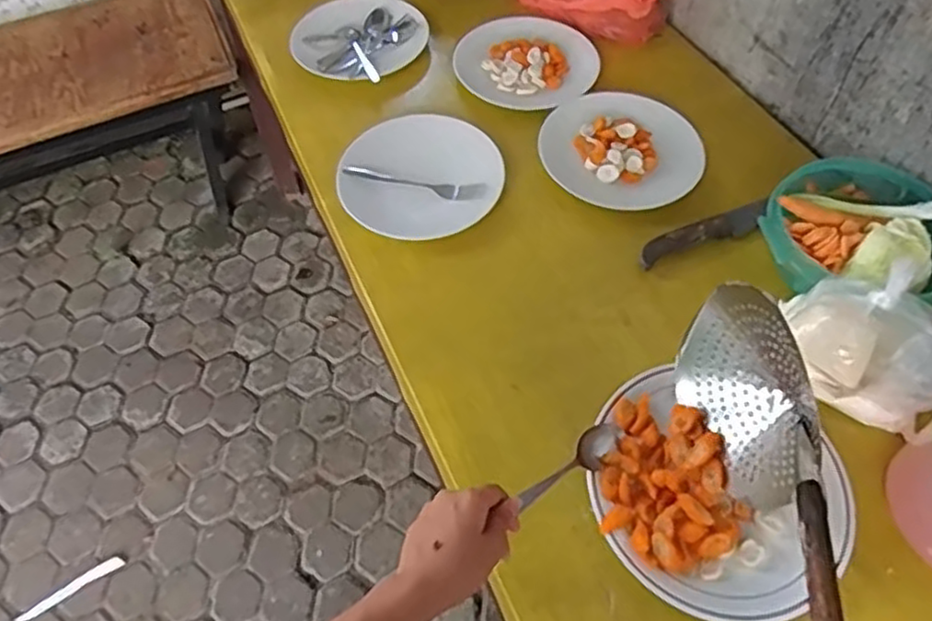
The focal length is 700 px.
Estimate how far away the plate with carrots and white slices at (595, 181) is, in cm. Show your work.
Opposite edges: (538, 150), (706, 151)
Physical size ≈ 21.6 cm
Apparent size = √((706 - 538)² + (151 - 150)²) = 168 px
Distance = focal length × physical size / apparent size = 700 × 21.6 / 168 = 90.0 cm
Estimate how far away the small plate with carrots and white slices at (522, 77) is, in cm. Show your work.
Opposite edges: (452, 63), (600, 63)
Physical size ≈ 21.7 cm
Apparent size = 600 - 452 = 148 px
Distance = focal length × physical size / apparent size = 700 × 21.7 / 148 = 102.6 cm
